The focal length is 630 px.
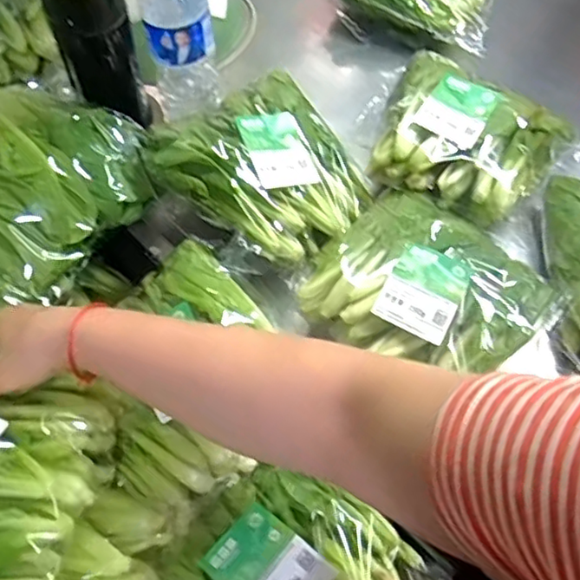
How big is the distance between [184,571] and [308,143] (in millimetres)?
380

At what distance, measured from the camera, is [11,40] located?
0.608 metres

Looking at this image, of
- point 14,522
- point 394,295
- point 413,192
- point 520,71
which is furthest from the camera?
point 520,71

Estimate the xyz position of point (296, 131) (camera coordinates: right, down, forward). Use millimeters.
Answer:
(6, -149, 583)

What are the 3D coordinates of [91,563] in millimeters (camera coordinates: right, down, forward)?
(-133, 182, 428)

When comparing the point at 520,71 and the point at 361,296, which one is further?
the point at 520,71

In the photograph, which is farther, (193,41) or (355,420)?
(193,41)

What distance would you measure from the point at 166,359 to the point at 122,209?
220mm

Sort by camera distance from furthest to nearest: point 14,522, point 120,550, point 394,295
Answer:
1. point 394,295
2. point 120,550
3. point 14,522

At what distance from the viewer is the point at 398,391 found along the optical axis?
0.348m

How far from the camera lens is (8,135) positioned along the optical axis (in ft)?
1.755

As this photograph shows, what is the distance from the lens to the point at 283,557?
44.7 cm

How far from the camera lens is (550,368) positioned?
0.550 m

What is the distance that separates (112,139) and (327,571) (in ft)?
1.312

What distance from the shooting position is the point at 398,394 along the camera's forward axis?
0.345 m

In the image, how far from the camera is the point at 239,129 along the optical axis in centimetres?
56.5

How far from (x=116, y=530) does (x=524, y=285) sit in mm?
376

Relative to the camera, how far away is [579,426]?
9.36 inches

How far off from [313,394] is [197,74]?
1.383 feet

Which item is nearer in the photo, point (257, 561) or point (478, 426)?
point (478, 426)

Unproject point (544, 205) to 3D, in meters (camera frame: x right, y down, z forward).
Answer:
(0.248, -0.083, 0.606)

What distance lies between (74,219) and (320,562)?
340mm

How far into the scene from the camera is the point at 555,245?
581 mm
